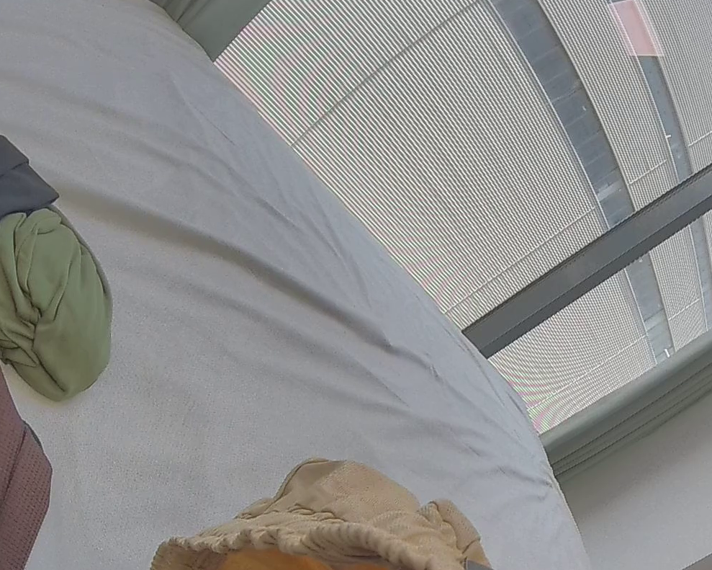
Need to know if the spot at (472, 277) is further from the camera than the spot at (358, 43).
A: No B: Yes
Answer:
B
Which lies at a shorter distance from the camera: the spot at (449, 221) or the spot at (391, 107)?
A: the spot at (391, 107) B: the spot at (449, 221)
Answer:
A
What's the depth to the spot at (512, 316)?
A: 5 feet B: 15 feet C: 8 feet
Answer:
A
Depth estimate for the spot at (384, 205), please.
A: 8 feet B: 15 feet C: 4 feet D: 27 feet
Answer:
C
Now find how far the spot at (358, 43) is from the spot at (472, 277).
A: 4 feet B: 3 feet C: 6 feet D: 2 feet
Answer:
B
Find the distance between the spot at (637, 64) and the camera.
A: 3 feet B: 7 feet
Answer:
A
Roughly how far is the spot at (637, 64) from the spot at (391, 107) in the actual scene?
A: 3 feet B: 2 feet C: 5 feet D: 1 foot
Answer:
A
